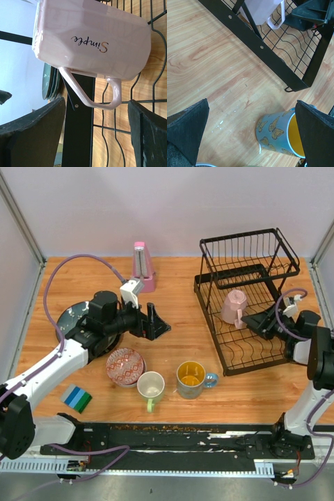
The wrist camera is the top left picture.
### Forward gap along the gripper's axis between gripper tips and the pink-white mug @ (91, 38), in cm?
Approximately 3.2 cm.

